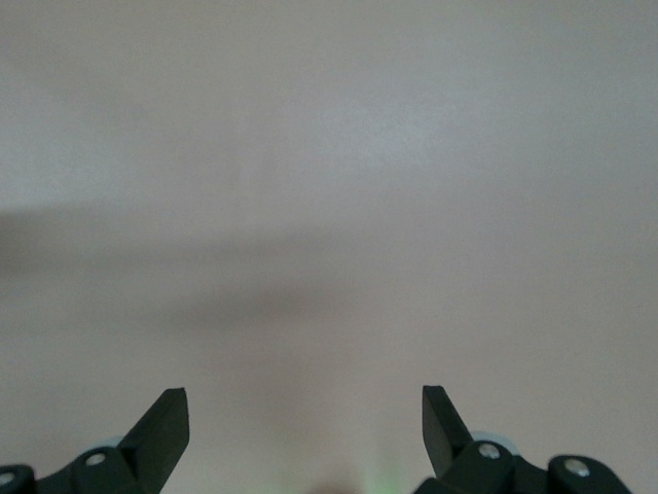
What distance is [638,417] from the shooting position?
0.679 m

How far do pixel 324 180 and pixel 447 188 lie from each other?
19.1 centimetres

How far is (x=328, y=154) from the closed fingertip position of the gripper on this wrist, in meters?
0.490

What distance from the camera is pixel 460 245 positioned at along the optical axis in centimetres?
63.1

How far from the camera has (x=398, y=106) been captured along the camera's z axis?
23.44 inches

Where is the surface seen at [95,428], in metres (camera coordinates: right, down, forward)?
(-0.420, 0.319, 0.699)

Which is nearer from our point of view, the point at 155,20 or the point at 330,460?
the point at 155,20

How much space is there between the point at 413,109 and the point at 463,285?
0.286m

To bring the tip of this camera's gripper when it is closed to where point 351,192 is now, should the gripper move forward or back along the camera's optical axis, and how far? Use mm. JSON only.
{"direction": "forward", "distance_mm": 455}

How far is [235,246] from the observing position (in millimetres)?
637

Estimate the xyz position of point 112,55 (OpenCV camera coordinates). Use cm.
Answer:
(-32.7, -28.9, 58.9)

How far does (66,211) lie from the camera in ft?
2.071

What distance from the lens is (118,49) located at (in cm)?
58.7

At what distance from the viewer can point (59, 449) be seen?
2.321 ft

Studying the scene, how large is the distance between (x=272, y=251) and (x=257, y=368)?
20.5 cm

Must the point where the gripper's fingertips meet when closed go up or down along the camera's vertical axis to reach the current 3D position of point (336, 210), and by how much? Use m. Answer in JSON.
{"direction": "up", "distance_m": 0.119}

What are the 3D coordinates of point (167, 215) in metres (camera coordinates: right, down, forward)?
(-0.261, -0.052, 0.630)

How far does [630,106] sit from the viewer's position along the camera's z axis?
588mm

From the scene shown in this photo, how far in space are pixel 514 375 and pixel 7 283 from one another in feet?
2.827

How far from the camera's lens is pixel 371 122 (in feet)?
1.969

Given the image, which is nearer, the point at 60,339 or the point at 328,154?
the point at 328,154

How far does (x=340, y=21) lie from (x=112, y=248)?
50.0 centimetres

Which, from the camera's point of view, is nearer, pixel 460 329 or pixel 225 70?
pixel 225 70

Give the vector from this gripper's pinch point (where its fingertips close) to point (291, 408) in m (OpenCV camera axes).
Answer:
(-0.059, 0.215, 0.521)

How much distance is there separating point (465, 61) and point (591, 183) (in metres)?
0.271
